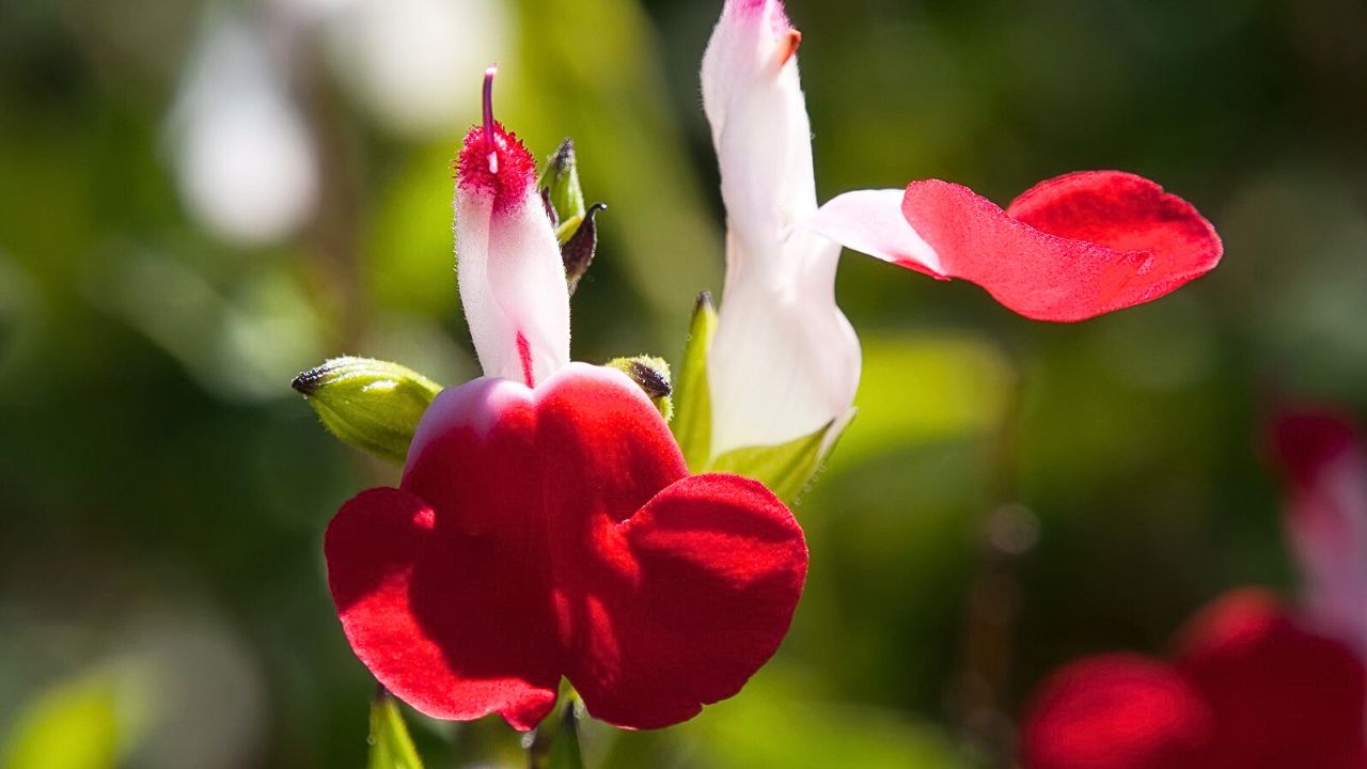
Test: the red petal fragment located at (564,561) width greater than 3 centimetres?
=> no
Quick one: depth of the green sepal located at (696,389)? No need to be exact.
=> It's roughly 10 centimetres from the lens.
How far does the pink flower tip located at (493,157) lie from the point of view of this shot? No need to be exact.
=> Roughly 10 centimetres.
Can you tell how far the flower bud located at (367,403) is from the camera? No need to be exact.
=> The camera is 10 centimetres from the flower bud located at (367,403).
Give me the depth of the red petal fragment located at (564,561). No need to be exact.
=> Approximately 9 centimetres.
